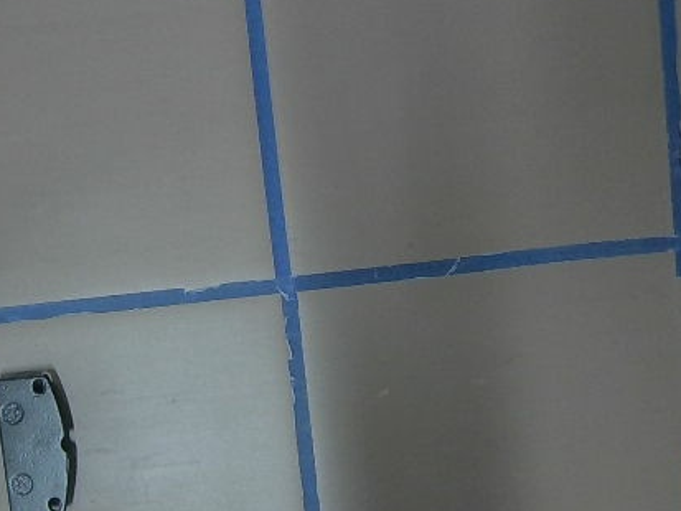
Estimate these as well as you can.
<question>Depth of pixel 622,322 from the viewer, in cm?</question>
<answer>47.6 centimetres.</answer>
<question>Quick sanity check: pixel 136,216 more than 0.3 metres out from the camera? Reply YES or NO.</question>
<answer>YES.</answer>
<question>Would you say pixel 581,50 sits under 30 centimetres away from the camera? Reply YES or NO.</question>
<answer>NO.</answer>
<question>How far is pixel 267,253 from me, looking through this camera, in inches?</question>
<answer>18.5 inches.</answer>
